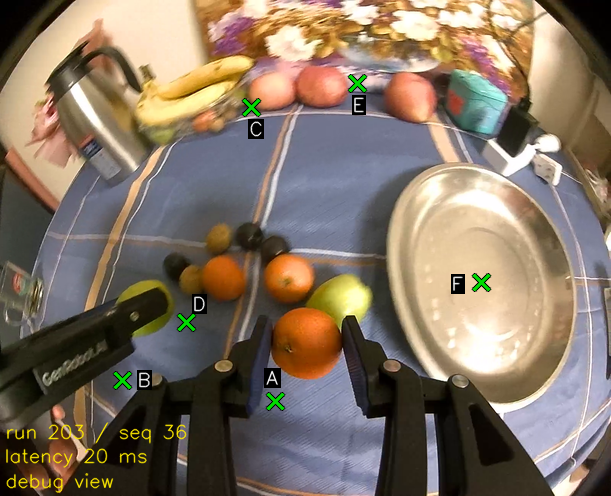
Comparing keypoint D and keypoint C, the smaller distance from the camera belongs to keypoint D.
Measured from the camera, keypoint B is 163 mm away.
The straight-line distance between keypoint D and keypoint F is 268 mm.
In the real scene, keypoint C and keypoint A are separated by 401 mm, point to point.
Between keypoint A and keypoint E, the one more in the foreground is keypoint A.
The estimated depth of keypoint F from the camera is 167 mm.
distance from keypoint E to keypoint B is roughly 516 mm
